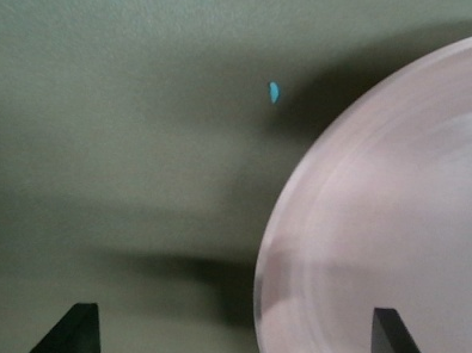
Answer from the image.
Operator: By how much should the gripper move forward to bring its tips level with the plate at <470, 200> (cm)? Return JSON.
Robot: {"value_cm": 2.2}
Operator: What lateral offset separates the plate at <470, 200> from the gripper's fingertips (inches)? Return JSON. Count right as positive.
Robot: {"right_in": 3.6}
